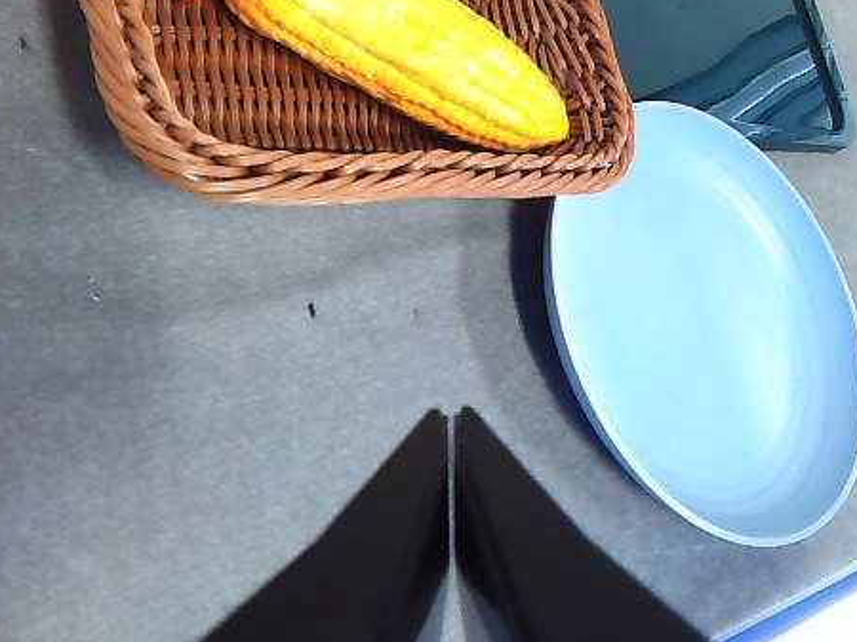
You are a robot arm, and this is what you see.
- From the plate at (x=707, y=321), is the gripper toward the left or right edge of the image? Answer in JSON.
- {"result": "left"}
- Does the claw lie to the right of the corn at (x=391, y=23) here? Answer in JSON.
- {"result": true}
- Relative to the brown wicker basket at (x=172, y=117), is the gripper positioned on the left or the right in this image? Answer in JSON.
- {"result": "right"}
